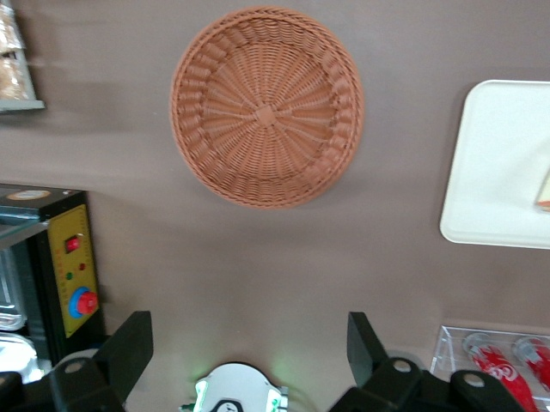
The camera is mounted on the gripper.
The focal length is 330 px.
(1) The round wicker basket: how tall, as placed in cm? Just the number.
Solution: 5.3
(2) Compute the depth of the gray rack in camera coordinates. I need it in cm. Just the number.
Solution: 56.0
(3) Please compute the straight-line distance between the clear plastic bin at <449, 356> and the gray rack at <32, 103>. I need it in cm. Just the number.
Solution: 89.6
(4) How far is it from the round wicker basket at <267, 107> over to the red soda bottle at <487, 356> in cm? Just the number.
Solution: 59.3
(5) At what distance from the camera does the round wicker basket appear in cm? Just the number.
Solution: 53.9
